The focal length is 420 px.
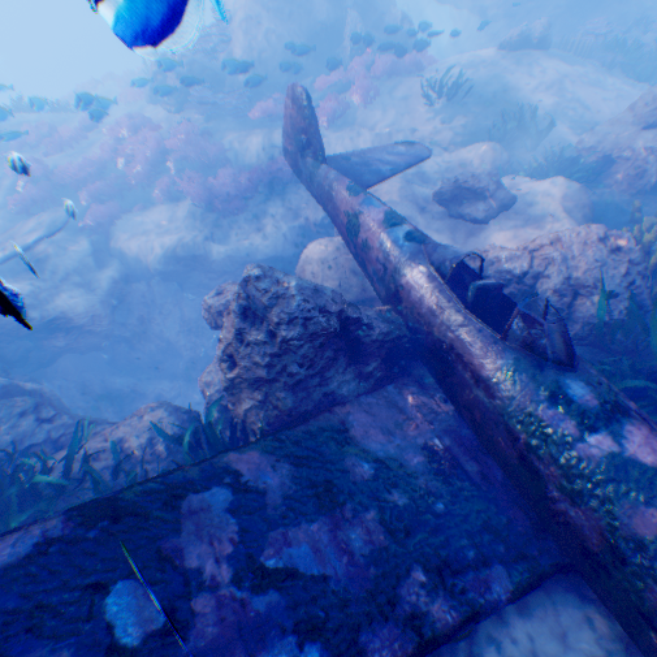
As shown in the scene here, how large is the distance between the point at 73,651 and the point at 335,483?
91.6 inches

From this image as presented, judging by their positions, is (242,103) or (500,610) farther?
(242,103)

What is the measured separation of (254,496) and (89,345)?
10.6m

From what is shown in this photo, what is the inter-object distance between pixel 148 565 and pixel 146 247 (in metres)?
13.0

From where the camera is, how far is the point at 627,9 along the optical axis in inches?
734

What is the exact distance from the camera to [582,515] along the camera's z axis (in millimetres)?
3615

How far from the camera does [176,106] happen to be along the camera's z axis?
1814 centimetres

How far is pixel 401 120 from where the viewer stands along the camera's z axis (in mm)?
14633

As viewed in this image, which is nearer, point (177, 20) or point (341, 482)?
point (177, 20)

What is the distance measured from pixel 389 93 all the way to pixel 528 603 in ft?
53.4

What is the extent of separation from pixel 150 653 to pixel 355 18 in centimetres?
2122

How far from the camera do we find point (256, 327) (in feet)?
16.8

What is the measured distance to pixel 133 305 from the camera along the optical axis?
1370cm

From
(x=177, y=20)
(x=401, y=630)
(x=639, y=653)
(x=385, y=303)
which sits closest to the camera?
(x=177, y=20)

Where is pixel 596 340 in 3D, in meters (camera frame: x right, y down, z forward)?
(4.05, 0.18, 6.07)

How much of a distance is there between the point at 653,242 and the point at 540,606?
22.2 ft

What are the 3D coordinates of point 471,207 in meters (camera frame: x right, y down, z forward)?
(3.03, -2.54, 8.65)

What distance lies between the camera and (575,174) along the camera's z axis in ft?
34.2

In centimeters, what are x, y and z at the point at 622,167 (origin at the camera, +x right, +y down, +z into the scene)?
(743, -406, 1019)

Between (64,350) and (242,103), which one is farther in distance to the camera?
(242,103)

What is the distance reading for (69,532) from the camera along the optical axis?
3279 mm

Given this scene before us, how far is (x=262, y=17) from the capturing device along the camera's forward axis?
17.8 meters

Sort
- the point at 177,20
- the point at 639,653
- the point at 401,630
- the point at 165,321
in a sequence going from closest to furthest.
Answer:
the point at 177,20 → the point at 401,630 → the point at 639,653 → the point at 165,321
